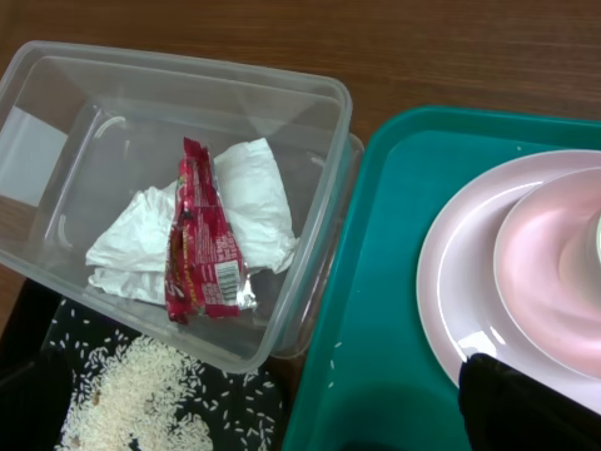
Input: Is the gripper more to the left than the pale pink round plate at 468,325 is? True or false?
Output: true
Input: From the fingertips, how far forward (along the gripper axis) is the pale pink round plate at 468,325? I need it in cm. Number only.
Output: 14.7
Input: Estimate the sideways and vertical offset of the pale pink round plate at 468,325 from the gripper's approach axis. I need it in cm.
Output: 13.7 to the right, 10.9 down
